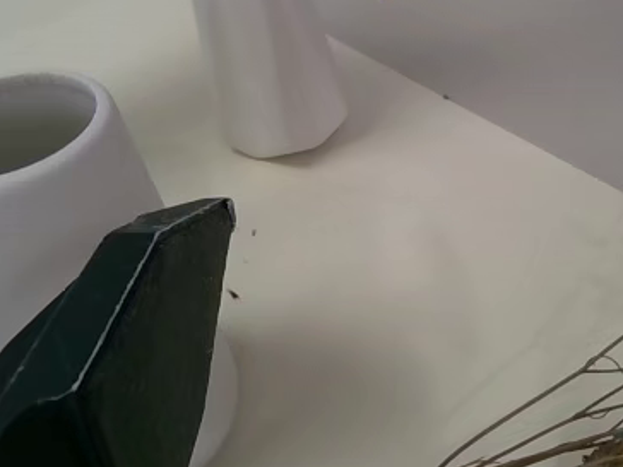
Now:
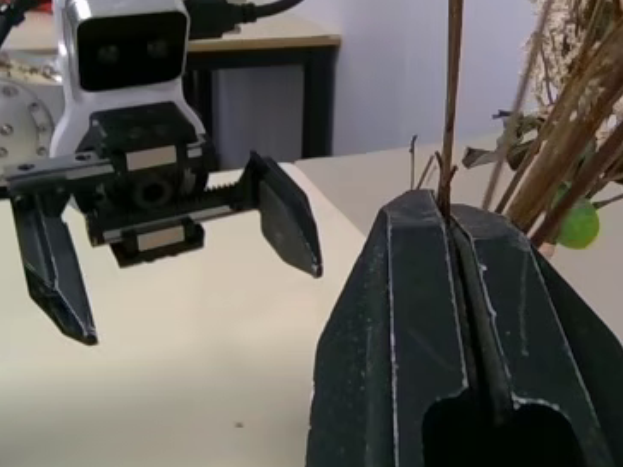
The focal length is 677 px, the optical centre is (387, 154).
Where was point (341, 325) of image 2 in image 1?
on the gripper
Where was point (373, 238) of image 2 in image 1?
on the gripper
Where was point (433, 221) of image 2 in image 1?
on the gripper
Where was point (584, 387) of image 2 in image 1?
on the gripper
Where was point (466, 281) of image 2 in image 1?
on the gripper
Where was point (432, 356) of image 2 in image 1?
on the gripper
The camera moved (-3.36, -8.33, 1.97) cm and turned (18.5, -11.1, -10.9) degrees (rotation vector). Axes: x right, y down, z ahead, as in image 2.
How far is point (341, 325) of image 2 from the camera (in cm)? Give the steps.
Match in image 1: it moves with the camera, so can't triangulate
Estimated depth ≈ 7.1 cm
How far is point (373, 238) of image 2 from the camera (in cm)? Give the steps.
Match in image 1: it moves with the camera, so can't triangulate
Estimated depth ≈ 8.2 cm
